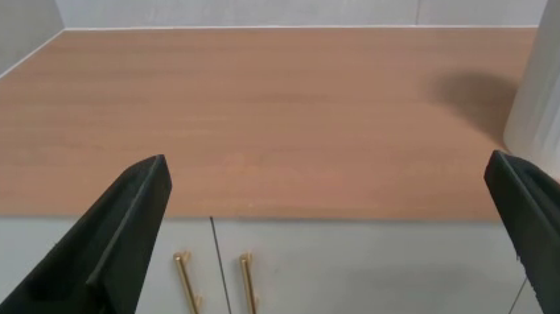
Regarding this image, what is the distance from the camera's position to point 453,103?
66.1cm

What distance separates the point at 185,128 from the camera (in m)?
0.625

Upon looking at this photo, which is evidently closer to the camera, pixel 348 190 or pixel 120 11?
pixel 348 190

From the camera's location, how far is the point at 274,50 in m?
0.871

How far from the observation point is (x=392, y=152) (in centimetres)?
55.6

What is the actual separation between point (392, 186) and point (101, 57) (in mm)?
649

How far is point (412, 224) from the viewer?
47.5cm

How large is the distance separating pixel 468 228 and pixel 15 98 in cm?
71.7

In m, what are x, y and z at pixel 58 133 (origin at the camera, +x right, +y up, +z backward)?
(-0.313, 0.032, -0.624)

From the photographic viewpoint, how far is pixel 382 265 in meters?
0.528

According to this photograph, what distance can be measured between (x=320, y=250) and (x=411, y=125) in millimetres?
231

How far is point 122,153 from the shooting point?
576mm

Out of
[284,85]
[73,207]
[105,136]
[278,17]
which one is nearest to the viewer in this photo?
[73,207]

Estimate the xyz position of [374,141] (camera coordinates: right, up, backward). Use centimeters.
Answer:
(12.8, 2.0, -57.8)

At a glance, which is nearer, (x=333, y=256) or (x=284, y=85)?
(x=333, y=256)

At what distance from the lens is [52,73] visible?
0.811 meters

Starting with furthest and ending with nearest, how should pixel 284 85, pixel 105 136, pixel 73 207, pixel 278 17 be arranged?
pixel 278 17 > pixel 284 85 > pixel 105 136 > pixel 73 207

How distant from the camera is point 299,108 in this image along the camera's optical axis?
66.0 centimetres

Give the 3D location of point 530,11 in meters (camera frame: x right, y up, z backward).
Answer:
(0.546, 0.318, -0.930)

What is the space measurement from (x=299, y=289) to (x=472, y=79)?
465 mm

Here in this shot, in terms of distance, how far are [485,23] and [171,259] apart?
33.10 inches

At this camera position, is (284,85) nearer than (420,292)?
No

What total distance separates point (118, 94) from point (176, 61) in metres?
0.155
